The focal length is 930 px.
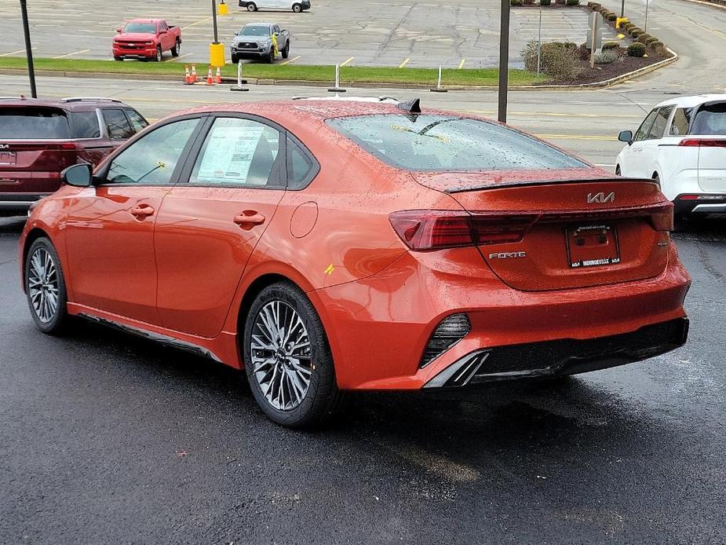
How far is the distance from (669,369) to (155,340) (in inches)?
127

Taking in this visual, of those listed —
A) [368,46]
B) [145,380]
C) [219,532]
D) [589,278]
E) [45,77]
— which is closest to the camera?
[219,532]

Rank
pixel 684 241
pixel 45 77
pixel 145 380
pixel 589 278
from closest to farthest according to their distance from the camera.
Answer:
pixel 589 278
pixel 145 380
pixel 684 241
pixel 45 77

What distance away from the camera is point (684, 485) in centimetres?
408

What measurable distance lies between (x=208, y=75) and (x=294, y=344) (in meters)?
31.8

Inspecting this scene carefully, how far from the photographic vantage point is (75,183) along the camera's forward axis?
6137 mm

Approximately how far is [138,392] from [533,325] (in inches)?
97.4

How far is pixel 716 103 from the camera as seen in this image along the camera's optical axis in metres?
11.1

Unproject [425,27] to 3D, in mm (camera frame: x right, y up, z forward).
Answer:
(4139, 16372, 62156)

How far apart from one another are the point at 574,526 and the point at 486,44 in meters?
52.1

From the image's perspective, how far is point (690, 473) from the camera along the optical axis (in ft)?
13.8

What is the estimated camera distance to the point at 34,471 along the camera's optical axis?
4.22 meters

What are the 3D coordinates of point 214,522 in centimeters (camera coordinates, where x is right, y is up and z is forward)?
(-59, -100, 371)

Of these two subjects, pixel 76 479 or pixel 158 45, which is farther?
pixel 158 45

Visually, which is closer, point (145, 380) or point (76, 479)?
point (76, 479)

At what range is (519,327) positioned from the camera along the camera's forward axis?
4102 mm

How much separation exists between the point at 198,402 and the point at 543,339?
208cm

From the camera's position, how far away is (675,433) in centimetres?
475

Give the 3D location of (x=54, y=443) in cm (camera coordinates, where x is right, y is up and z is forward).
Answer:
(-152, -84, 458)

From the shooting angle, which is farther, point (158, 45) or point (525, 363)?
point (158, 45)

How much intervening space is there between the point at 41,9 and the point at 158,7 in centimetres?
905

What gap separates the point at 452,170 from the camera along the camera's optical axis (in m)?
4.58

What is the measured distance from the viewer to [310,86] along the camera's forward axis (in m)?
34.5
